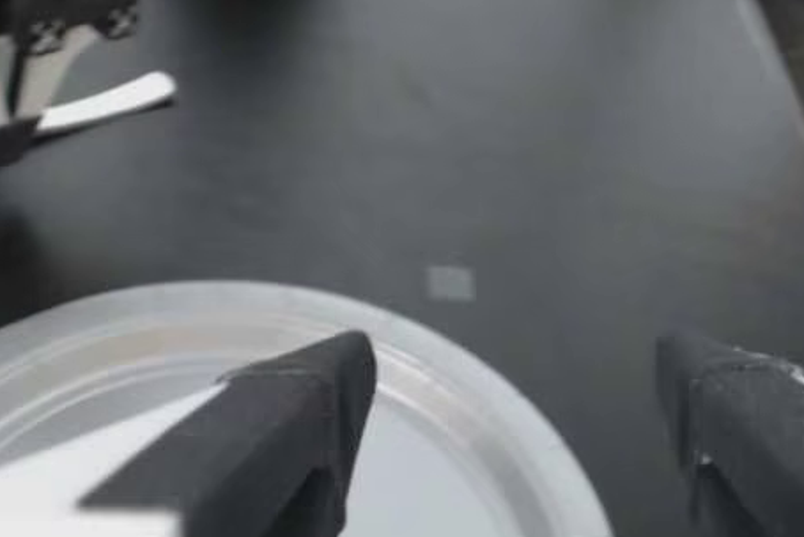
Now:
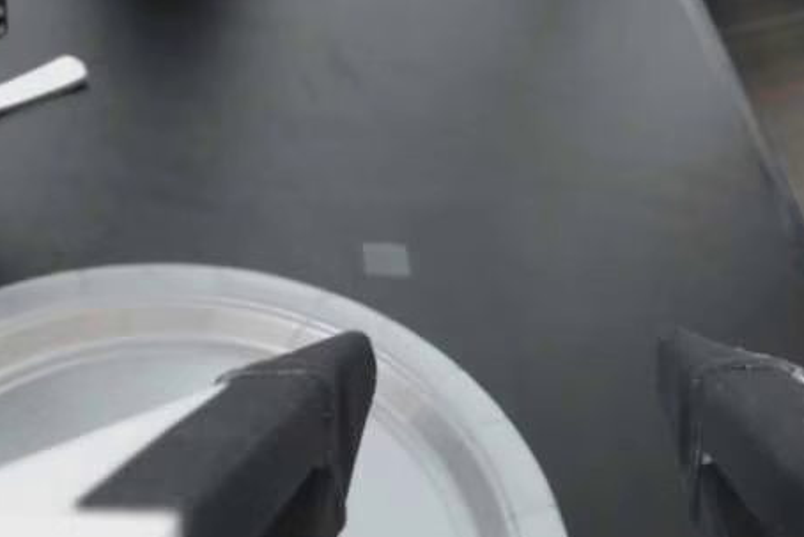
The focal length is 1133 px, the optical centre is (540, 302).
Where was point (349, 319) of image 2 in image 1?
[415, 342]
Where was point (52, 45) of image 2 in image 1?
[134, 61]
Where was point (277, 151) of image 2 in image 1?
[347, 172]
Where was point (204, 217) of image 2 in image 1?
[275, 235]
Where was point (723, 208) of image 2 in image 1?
[785, 243]
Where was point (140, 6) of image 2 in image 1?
[219, 24]
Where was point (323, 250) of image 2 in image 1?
[389, 272]
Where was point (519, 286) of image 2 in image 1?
[580, 314]
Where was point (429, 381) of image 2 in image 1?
[489, 408]
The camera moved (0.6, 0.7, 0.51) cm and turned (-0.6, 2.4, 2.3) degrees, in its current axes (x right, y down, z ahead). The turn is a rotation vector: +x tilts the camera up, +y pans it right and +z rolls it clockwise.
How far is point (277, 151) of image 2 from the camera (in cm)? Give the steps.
Match in image 1: (347, 172)
Lens distortion: small
Without the rotation = (347, 172) rotated by (0.6, -2.4, -2.3) degrees = (292, 168)
Disparity in y = 168 - 151 = 17 px
Pixels from centre = 168 - 302 = -134 px
Depth = (focal length * move down - pixels from centre * move ahead) / disparity = (1133 * 0.7 - (-134) * 0.51) / 17 = (793.1 - (-68.34)) / 17 = 861.44 / 17 = 50.7 cm
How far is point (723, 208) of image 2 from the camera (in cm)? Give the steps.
Match in image 1: (785, 243)
Lens distortion: small
Without the rotation = (785, 243) rotated by (0.6, -2.4, -2.3) degrees = (733, 223)
Disparity in y = 223 - 208 = 15 px
Pixels from centre = 223 - 302 = -79 px
Depth = (focal length * move down - pixels from centre * move ahead) / disparity = (1133 * 0.7 - (-79) * 0.51) / 15 = (793.1 - (-40.29)) / 15 = 833.39 / 15 = 55.6 cm
